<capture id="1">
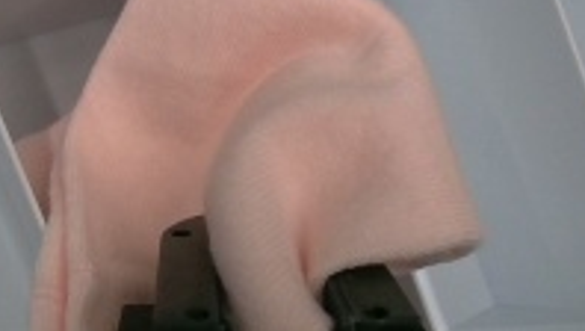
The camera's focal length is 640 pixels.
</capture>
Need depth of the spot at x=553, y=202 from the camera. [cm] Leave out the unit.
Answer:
16.8
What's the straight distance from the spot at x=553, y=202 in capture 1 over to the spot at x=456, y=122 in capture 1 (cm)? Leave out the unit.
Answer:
3.4
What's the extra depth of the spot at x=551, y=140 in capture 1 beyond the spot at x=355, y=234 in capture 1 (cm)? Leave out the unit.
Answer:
7.9
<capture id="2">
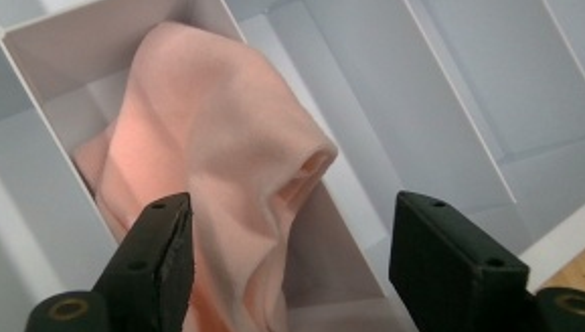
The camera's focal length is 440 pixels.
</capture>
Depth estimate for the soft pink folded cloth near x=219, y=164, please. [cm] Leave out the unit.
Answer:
11.6
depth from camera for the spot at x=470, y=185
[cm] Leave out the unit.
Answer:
16.8
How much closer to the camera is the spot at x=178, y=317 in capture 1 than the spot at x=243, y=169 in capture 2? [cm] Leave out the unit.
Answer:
4.1
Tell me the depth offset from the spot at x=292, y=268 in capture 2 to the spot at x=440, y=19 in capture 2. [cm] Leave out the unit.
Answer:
5.6
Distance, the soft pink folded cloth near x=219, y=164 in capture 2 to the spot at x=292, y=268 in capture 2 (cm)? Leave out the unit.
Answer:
6.4
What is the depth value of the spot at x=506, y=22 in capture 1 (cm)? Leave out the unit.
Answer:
16.3
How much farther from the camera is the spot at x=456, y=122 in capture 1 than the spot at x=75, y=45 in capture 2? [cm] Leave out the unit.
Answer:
5.3
